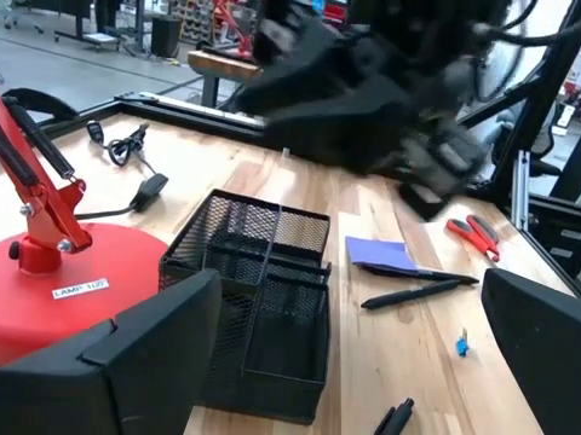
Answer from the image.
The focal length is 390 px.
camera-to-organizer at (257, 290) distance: 227 mm
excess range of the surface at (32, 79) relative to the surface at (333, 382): 2701 mm
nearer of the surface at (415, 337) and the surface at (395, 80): The surface at (395, 80)
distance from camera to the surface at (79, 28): 4584 mm
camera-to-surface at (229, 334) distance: 232 mm
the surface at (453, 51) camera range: 229 mm
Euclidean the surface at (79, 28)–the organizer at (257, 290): 5392 mm
